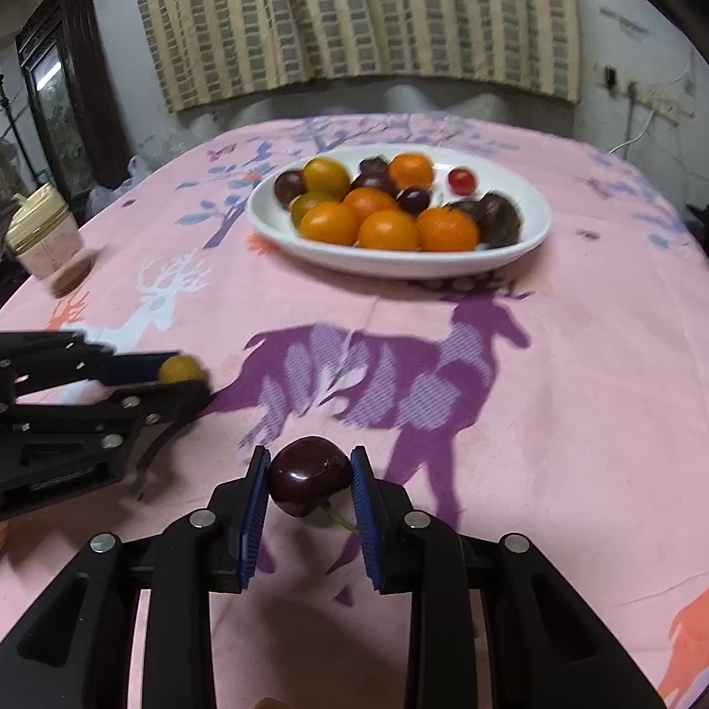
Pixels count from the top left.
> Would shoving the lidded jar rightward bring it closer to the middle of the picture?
yes
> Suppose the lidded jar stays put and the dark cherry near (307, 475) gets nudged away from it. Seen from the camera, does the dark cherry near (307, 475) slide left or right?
right
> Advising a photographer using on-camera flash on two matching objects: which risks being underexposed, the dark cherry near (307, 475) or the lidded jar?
the lidded jar
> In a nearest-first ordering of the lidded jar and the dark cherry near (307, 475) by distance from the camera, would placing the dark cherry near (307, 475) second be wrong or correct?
wrong
